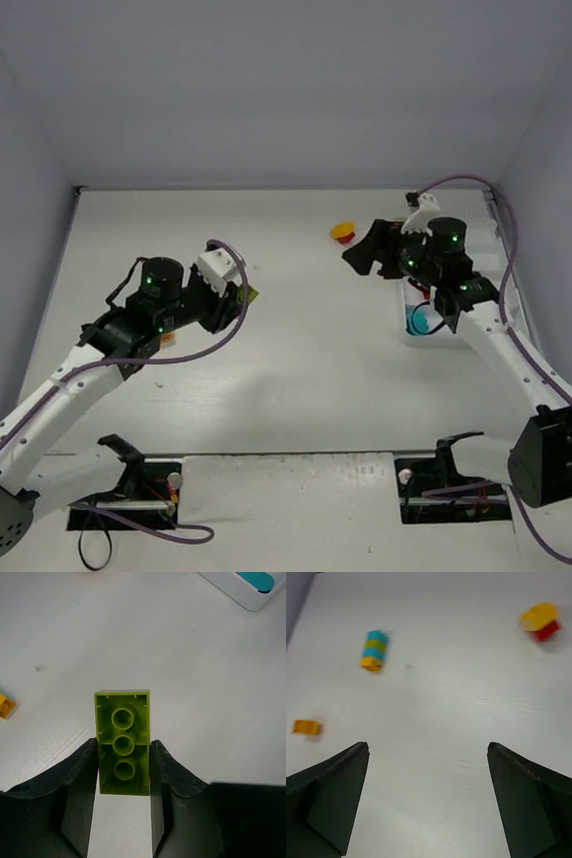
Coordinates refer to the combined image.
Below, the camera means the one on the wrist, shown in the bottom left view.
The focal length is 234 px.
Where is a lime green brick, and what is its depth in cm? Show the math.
Location: (121, 733)
Edge pixels: (122, 690), (122, 794)
Apparent span = 794 - 690 = 104 px
Physical span ~ 6.2 cm
Distance from the camera = focal length * physical span / apparent span = 234 * 6.2 / 104 = 13.9 cm
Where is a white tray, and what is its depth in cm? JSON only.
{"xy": [235, 590], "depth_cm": 40.1}
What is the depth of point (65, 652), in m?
0.397
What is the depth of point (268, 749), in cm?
35.3
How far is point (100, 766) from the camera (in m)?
0.137
